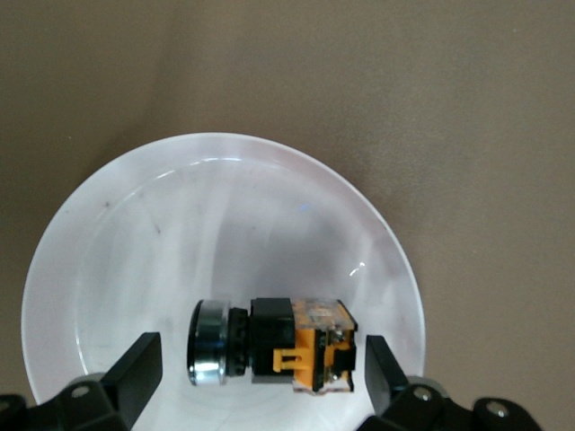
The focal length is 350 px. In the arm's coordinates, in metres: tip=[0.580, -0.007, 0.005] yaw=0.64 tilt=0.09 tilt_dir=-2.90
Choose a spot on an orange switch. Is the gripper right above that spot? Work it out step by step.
Orange switch: at (274, 345)
Where the gripper would land: (266, 343)
Gap right in the image ≈ 0.007 m
Gap up in the image ≈ 0.011 m
Image right, in the arm's axes = (cos(yaw), sin(yaw)) = (cos(0.64), sin(0.64)) = (0.802, 0.597)
Image up, in the arm's axes = (-sin(yaw), cos(yaw)) = (-0.597, 0.802)
Move = gap right * image right + gap up * image up = 0.007 * (0.802, 0.597) + 0.011 * (-0.597, 0.802) = (-0.001, 0.013) m
New position = tip + move = (0.580, -0.007) + (-0.001, 0.013) = (0.579, 0.006) m
Length of the move = sqrt((-0.001)^2 + 0.013^2) = 0.013 m
Lined up (within 0.02 m)? 0.013 < 0.02, so yes
